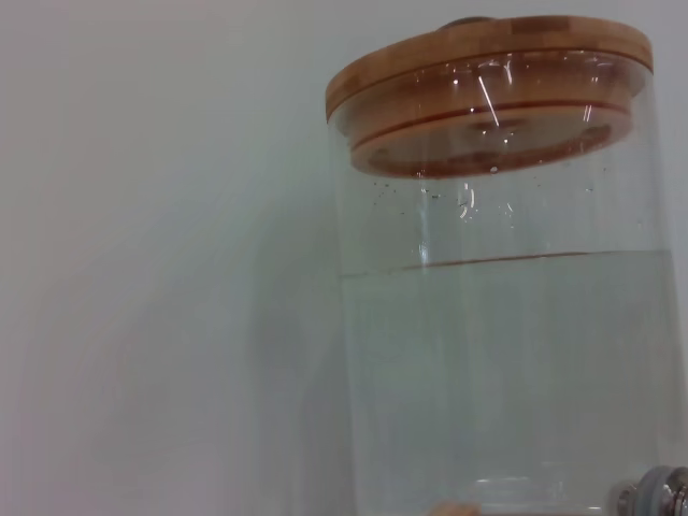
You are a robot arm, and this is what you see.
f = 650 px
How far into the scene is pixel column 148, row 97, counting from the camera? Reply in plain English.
I'd estimate 389 mm.
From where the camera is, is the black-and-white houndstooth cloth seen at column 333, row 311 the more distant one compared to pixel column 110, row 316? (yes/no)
I don't see a black-and-white houndstooth cloth.
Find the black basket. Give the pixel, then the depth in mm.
I don't see the black basket anywhere in the frame.
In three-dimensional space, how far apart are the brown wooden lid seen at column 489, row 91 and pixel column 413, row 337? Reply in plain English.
Looks like 100 mm.
